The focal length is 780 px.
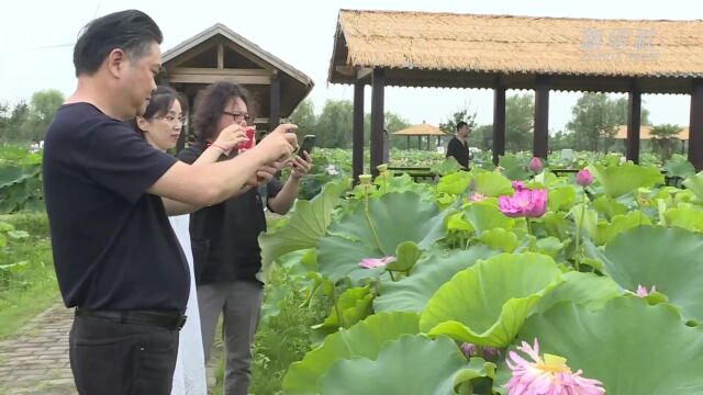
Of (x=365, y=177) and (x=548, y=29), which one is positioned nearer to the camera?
(x=365, y=177)

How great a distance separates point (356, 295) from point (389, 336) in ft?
2.24

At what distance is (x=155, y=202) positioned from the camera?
1899mm

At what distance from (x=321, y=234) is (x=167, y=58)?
780 cm

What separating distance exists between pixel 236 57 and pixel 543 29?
4185 millimetres

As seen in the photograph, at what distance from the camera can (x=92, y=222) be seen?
1787mm

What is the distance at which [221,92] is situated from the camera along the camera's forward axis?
117 inches

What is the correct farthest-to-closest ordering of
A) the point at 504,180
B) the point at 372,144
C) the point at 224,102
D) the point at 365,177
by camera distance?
the point at 372,144, the point at 504,180, the point at 224,102, the point at 365,177

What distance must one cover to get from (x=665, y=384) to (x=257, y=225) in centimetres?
209

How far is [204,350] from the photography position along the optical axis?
320 cm

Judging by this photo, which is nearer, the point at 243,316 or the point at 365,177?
the point at 365,177

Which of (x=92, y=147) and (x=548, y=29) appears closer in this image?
(x=92, y=147)

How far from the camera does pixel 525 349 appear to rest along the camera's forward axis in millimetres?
1029

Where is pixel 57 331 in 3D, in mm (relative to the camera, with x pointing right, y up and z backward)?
(-2151, -985, -5676)

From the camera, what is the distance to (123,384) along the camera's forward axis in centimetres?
186

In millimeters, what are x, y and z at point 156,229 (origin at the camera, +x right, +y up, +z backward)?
(-474, -79, -1886)

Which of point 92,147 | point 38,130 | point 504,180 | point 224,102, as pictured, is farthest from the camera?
point 38,130

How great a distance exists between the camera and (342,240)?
2.20m

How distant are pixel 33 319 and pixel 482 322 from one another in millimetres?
5458

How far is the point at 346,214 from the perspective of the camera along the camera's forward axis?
2.31 metres

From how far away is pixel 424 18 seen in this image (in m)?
10.3

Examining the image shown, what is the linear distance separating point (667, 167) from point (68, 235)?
26.5 feet

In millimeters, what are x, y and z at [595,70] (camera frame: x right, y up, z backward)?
(2982, 1548, -9461)
